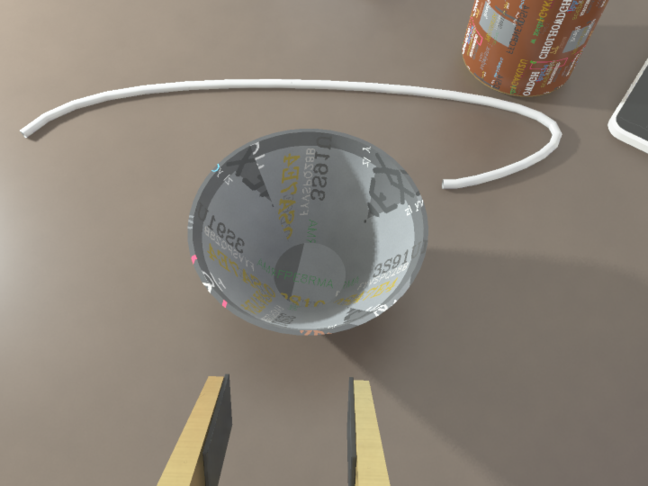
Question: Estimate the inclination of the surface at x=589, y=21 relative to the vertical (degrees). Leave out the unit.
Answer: 1

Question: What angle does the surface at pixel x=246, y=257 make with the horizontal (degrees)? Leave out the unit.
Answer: 57

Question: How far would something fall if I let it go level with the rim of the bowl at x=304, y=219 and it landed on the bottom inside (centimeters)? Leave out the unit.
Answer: 5.4

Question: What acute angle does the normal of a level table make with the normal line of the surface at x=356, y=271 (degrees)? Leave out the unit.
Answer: 56

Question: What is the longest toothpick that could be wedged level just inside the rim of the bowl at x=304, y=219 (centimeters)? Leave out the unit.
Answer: 10.5

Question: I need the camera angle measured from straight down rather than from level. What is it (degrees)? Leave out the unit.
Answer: 29

